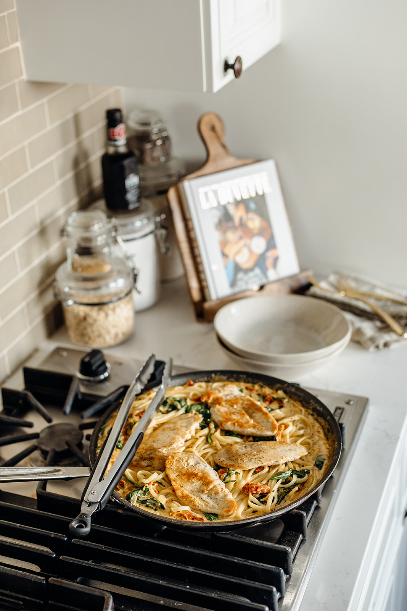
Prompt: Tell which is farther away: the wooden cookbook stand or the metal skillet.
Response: The wooden cookbook stand.

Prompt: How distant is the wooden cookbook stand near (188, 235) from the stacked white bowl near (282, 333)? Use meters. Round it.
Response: About 0.2 m.

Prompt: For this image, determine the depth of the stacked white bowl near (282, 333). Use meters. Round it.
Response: About 1.5 m.

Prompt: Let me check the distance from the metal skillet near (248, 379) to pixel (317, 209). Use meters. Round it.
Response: About 0.4 m.

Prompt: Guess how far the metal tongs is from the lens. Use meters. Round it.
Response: About 1.2 m.

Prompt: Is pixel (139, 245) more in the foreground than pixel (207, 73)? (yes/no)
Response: No.

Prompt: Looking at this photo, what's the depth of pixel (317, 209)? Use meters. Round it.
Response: About 1.7 m.

